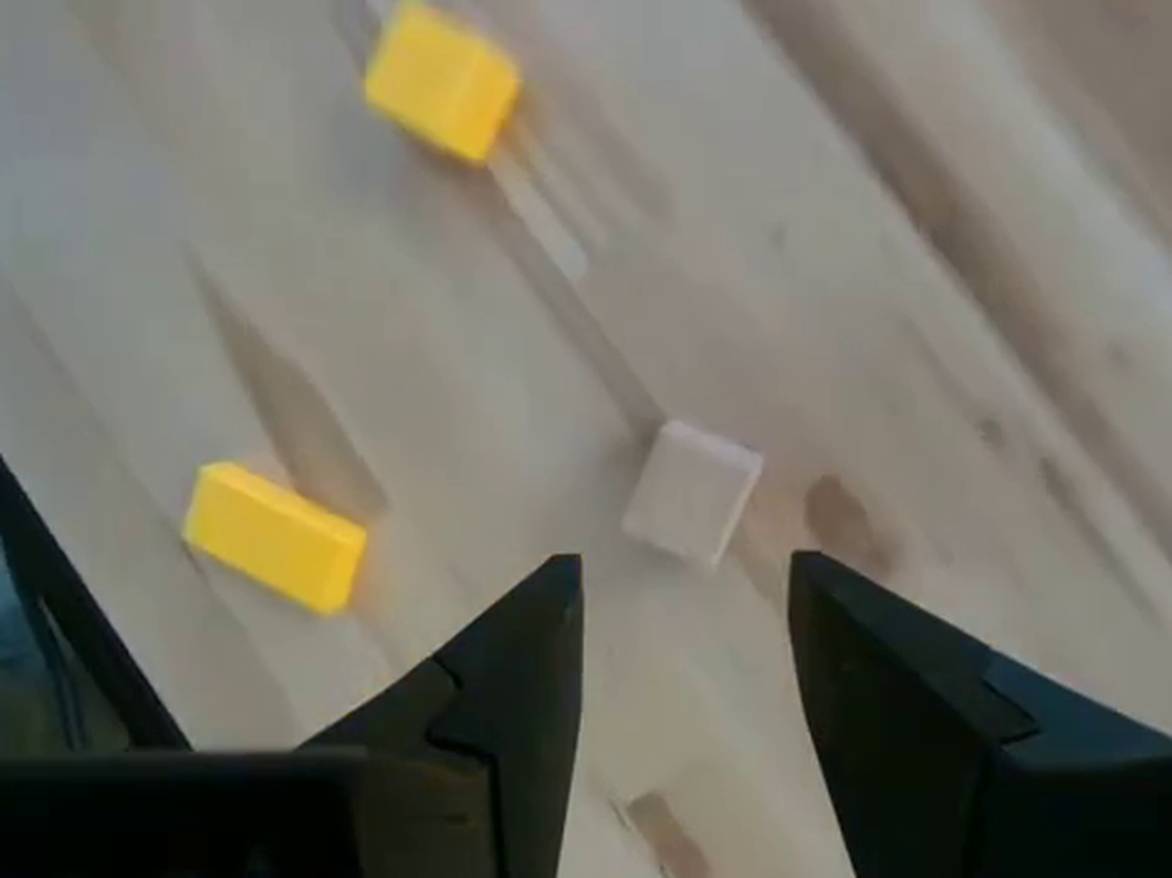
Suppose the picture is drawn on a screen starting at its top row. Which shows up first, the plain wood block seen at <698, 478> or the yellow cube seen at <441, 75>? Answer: the yellow cube
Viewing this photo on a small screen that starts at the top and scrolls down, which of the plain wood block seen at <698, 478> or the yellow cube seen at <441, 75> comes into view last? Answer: the plain wood block
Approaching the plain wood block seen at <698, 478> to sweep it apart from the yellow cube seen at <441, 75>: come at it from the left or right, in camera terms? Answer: left
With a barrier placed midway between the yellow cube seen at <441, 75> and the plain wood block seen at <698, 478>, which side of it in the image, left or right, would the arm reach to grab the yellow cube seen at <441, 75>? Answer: left
